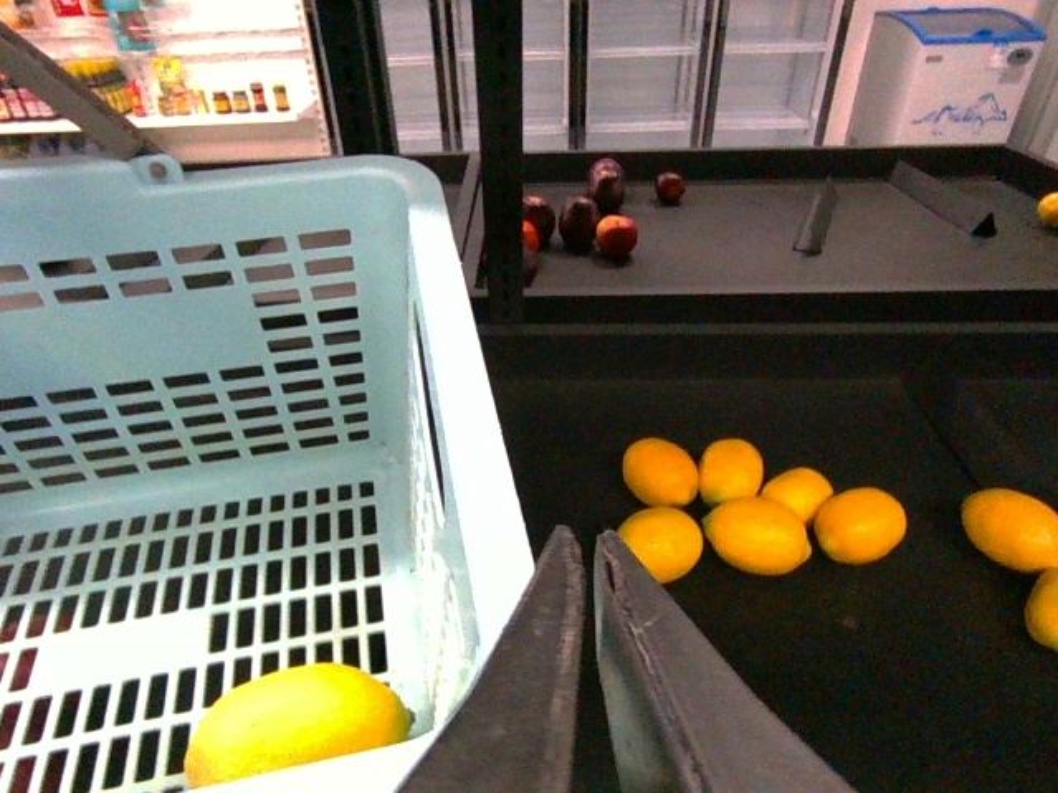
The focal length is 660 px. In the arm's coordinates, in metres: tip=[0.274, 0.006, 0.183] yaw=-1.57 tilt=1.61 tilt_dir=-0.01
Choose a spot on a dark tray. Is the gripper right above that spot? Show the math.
Dark tray: at (901, 661)
Going straight down, the gripper lands at: (581, 552)
Gap right in the image ≈ 0.037 m
Gap up in the image ≈ -0.023 m
Image right, in the arm's axes = (cos(yaw), sin(yaw)) = (cos(-1.57), sin(-1.57)) = (0.001, -1.000)
Image up, in the arm's axes = (-sin(yaw), cos(yaw)) = (1.000, 0.001)
Move = gap right · image right + gap up · image up = 0.037 · (0.001, -1.000) + (-0.023) · (1.000, 0.001) = (-0.023, -0.037) m
Target = tip + move = (0.274, 0.006) + (-0.023, -0.037) = (0.251, -0.031) m
Distance to move = √((-0.023)² + (-0.037)²) = 0.044 m
Lined up (within 0.02 m)? 0.044 ≥ 0.02, so no
